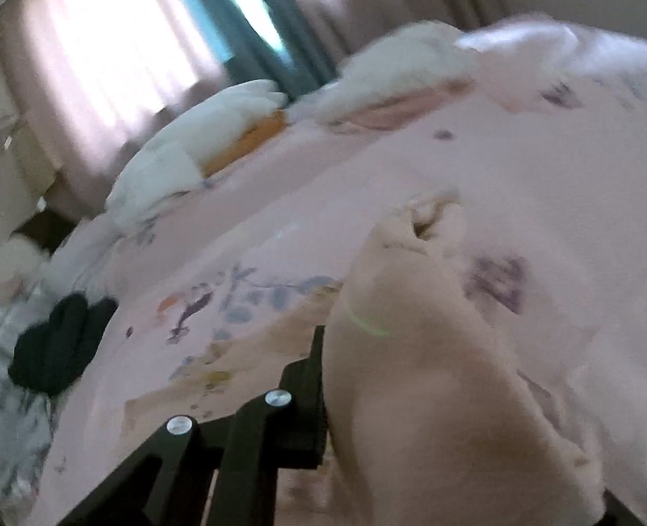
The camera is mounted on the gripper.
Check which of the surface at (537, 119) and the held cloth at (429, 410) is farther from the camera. the surface at (537, 119)
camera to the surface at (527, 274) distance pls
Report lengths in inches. ~6.6 inches
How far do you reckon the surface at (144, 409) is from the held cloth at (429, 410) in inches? ~11.8 inches
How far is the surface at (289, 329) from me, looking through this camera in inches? ~10.1 inches
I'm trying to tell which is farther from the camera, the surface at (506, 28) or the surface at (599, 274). the surface at (506, 28)
